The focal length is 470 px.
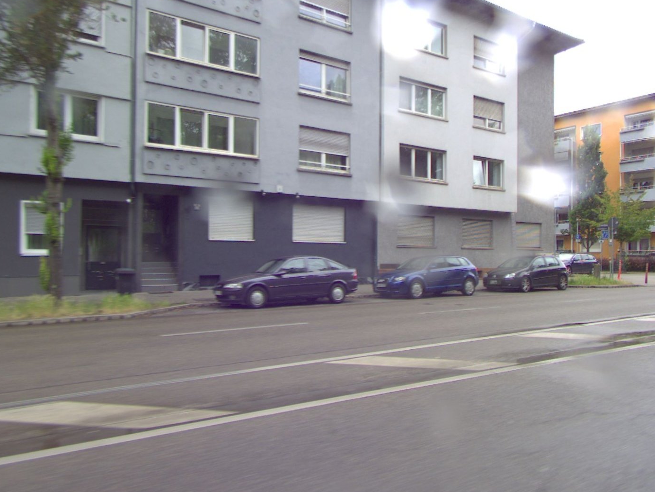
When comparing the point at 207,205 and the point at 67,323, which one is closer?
the point at 67,323

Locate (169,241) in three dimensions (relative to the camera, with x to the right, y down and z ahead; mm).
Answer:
(-5965, -181, 17404)

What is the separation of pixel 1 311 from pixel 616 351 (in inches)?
452

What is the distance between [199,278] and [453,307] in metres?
9.16

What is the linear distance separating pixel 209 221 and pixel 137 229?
8.26 feet

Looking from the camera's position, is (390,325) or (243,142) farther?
(243,142)

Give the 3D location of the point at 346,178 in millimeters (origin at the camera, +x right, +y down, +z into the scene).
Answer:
(767, -2684, 19447)

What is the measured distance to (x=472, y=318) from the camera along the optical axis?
31.3 ft

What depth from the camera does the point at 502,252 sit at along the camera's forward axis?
1003 inches

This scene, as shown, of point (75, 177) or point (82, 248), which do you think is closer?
point (75, 177)

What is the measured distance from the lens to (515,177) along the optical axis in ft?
85.5

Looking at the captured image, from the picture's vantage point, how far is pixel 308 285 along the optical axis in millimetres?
13586

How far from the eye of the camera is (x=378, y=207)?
2084cm

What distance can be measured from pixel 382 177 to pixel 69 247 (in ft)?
40.9

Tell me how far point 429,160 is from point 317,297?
1350 centimetres

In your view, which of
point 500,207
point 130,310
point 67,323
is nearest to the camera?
point 67,323

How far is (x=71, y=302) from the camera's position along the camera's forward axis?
11.1 meters

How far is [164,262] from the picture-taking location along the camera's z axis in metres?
16.7

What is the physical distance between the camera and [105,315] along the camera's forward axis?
1030 cm

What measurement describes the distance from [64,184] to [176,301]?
5280 mm

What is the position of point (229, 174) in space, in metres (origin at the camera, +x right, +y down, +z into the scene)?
(-3.51, -2.45, 16.61)

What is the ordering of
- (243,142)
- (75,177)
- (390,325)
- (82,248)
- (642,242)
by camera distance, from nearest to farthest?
(390,325), (75,177), (82,248), (243,142), (642,242)

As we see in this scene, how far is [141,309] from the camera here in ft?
36.4
